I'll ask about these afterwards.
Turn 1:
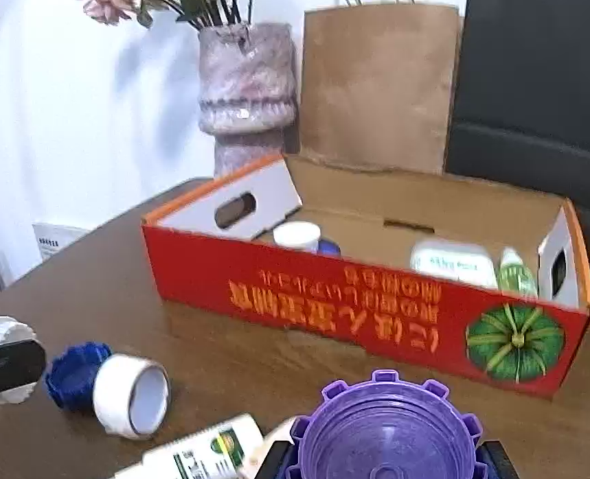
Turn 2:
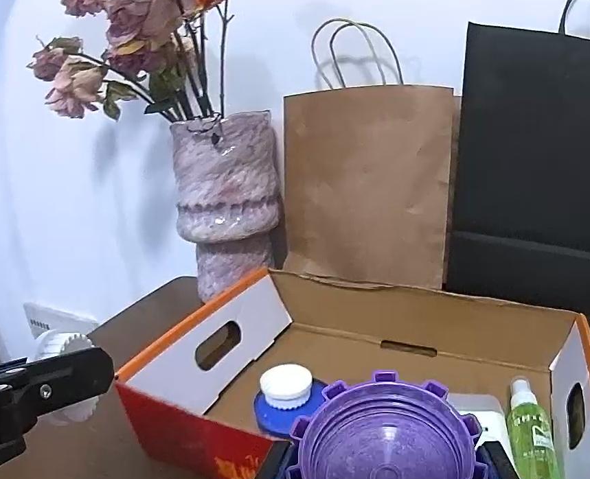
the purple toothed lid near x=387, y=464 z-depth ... 3.8 inches.
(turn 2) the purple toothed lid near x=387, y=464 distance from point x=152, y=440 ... 9.4 inches.
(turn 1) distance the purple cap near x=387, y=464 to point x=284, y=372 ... 6.5 inches.
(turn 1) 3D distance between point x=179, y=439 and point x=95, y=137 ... 32.1 inches.
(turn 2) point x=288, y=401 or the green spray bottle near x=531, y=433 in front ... The green spray bottle near x=531, y=433.
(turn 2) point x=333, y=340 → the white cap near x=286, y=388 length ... 5.2 inches.
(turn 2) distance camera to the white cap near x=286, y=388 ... 12.0 inches.
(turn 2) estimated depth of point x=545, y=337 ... 12.9 inches.
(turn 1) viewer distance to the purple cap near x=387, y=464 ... 3.8 inches.
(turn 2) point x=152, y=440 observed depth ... 10.8 inches.
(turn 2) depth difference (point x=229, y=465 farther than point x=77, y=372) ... 3.8 inches.
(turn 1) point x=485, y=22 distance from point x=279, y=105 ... 10.6 inches.
